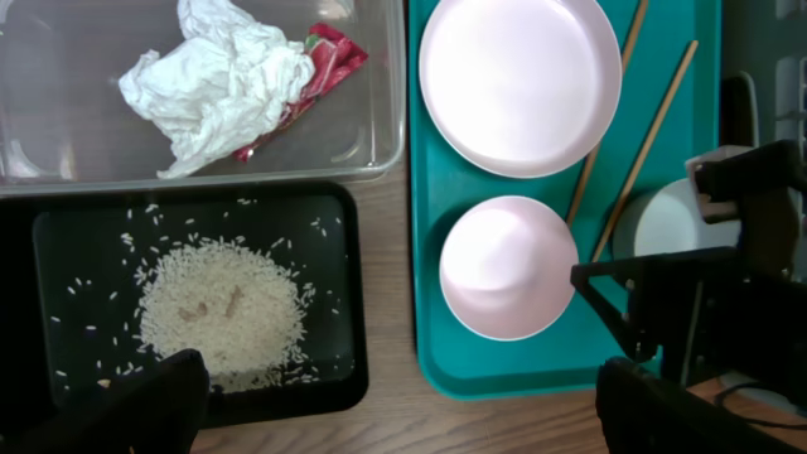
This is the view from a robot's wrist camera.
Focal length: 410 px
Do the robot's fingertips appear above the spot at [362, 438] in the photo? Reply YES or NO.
YES

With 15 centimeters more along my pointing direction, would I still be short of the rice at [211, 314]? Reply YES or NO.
YES

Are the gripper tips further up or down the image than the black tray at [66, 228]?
down

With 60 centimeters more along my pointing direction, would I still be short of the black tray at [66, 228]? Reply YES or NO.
NO

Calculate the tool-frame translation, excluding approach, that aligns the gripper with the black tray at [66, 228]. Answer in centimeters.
27.3 centimeters to the left and 7.2 centimeters down

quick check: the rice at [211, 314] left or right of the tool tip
left

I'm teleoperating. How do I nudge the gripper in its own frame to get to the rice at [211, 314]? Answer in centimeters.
16.4 centimeters to the left, 14.7 centimeters down and 20.8 centimeters forward

